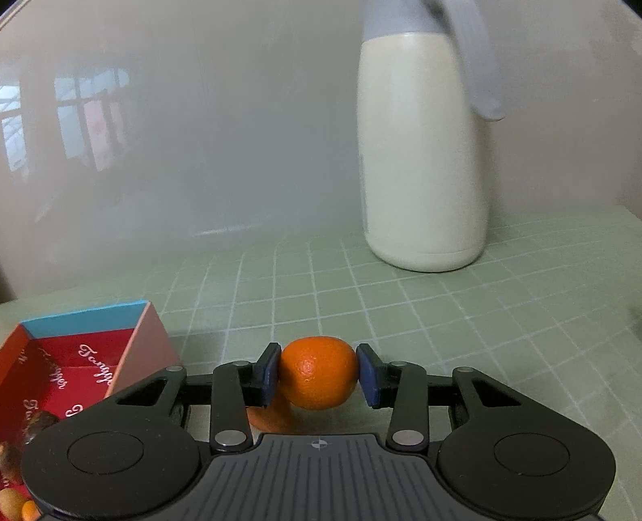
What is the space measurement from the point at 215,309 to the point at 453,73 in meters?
0.298

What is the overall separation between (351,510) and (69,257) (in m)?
0.550

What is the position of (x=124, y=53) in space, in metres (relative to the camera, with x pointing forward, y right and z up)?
(0.260, -0.252, 0.276)

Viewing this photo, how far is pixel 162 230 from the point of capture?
37.9cm

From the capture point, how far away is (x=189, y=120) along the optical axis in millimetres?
318

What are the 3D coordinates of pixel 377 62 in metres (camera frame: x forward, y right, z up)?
(0.210, 0.047, 0.166)

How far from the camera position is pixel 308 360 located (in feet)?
0.406

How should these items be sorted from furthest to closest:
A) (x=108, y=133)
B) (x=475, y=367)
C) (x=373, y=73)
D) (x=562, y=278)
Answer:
(x=108, y=133)
(x=562, y=278)
(x=373, y=73)
(x=475, y=367)

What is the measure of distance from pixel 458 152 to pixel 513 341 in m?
0.159

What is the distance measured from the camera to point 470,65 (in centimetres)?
16.3

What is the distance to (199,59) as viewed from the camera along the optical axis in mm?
284

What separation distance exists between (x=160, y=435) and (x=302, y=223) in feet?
1.138

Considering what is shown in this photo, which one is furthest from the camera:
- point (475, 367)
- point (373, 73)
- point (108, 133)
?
point (108, 133)

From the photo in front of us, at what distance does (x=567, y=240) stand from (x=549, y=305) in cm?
17.1

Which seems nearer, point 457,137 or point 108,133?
point 457,137

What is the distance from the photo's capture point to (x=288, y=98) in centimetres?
31.9

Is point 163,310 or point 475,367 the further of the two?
point 163,310

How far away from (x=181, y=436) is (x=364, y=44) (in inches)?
11.45

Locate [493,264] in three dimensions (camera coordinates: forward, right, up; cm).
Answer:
(28.5, 18.3, -0.2)

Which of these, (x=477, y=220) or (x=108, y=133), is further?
(x=108, y=133)

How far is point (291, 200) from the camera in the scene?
375mm

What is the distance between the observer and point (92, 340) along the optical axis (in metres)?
0.202

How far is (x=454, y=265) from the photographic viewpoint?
0.918ft
